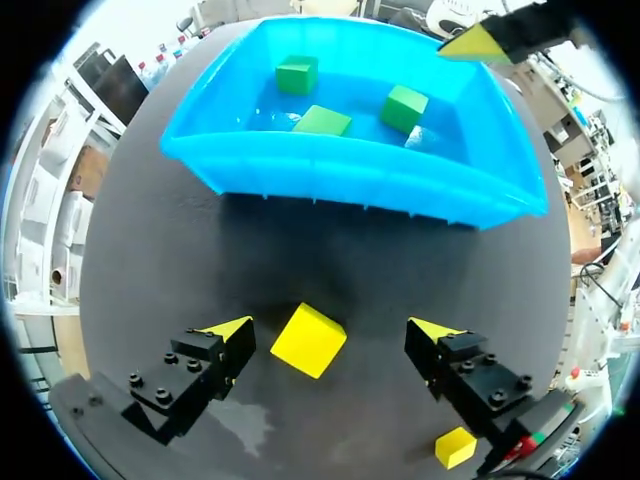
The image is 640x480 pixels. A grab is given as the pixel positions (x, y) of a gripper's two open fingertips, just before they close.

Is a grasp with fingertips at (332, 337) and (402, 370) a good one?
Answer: No

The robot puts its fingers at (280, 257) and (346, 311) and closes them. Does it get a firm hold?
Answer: No

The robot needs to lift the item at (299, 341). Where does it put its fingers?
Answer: [[273, 311], [344, 355]]

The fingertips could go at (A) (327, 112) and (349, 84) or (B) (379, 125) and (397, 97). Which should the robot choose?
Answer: B

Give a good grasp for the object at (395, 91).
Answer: [[372, 102], [426, 130]]

